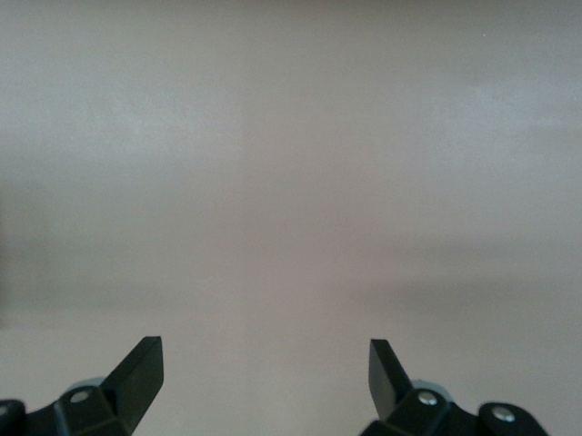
### How far back from the lens is point (255, 342)? Tell me briefly.
Somewhere near 0.596 m.

### From the camera, how far is point (35, 309)? Tell me briefly.
Depth: 0.592 m.

### Please tell me whether point (19, 248) or point (395, 375) is farther from the camera. Tell me briefly.
Point (19, 248), it's more distant.

### How far into the scene is point (54, 178), counting from the camera? Tell me briefly.
Somewhere near 0.558 m.

### Point (35, 309) is how far from point (19, 248)? Tell me briefly.
0.107 m

### Compute the norm of the vector from point (185, 176) to point (395, 375). Tell me briefly.
About 0.498 m apart.

### So how far away from us is point (504, 138) in this picture? Tell me briefly.
I'd say 0.540 m.

### Is the camera more than 0.3 m away from point (185, 176)?
yes

